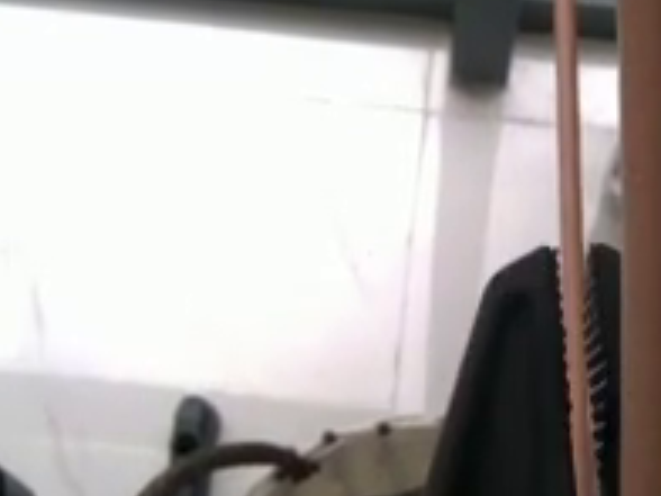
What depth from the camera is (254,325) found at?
3.687 feet

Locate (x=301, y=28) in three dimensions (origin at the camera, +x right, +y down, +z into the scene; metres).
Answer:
(-0.027, -0.244, 1.248)

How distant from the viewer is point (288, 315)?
1127 mm

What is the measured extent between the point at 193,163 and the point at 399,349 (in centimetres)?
30.0

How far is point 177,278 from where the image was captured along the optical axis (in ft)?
3.765

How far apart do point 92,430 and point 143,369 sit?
0.249 feet

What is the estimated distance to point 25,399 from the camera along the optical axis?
1109 mm

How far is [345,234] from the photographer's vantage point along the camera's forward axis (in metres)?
1.155

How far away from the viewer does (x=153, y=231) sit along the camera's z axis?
3.831 ft

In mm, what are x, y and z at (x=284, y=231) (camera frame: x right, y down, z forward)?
(-43, -17, 1160)

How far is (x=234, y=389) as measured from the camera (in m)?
1.101

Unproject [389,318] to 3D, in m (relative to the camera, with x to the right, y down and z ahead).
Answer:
(0.064, 0.073, 1.119)

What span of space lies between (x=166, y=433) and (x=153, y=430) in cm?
1.4

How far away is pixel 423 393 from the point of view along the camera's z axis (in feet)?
3.550

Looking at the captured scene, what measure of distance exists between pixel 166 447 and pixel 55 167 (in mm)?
329

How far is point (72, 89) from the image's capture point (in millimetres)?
1235
